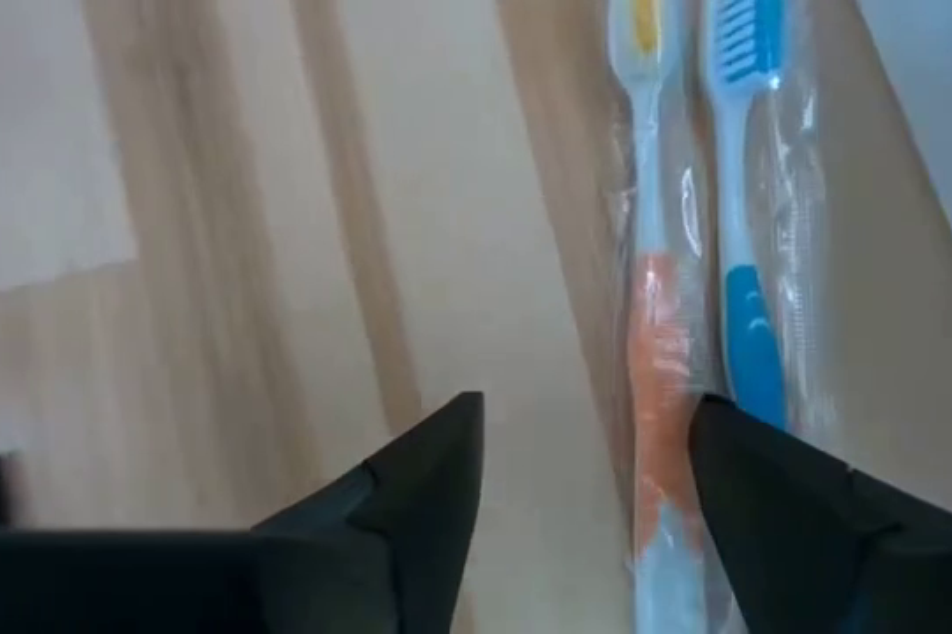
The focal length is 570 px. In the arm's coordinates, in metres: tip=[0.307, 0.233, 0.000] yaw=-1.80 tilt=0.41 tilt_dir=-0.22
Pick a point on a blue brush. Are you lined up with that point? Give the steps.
Blue brush: at (750, 335)
Spot straight below the gripper: (585, 410)
Offset right in the image ~ 0.034 m
Offset up in the image ~ 0.016 m
Image right, in the arm's axes = (cos(yaw), sin(yaw)) = (cos(-1.80), sin(-1.80)) = (-0.227, -0.974)
Image up, in the arm's axes = (-sin(yaw), cos(yaw)) = (0.974, -0.227)
Move = offset right * image right + offset up * image up = 0.034 * (-0.227, -0.974) + 0.016 * (0.974, -0.227) = (0.008, -0.037) m
Goal = tip + move = (0.307, 0.233) + (0.008, -0.037) = (0.315, 0.196) m
Length of the move = sqrt(0.008**2 + (-0.037)**2) = 0.038 m
Lined up (within 0.02 m)? 0.038 >= 0.02, so no
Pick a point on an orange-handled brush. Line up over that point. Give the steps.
Orange-handled brush: at (649, 333)
Spot straight below the gripper: (585, 410)
Offset right in the image ~ 0.014 m
Offset up in the image ~ 0.017 m
Image right, in the arm's axes = (cos(yaw), sin(yaw)) = (cos(-1.80), sin(-1.80)) = (-0.227, -0.974)
Image up, in the arm's axes = (-sin(yaw), cos(yaw)) = (0.974, -0.227)
Move = offset right * image right + offset up * image up = 0.014 * (-0.227, -0.974) + 0.017 * (0.974, -0.227) = (0.013, -0.017) m
Goal = tip + move = (0.307, 0.233) + (0.013, -0.017) = (0.320, 0.216) m
Length of the move = sqrt(0.013**2 + (-0.017)**2) = 0.021 m
Lined up already (within 0.02 m)? 0.021 >= 0.02, so no
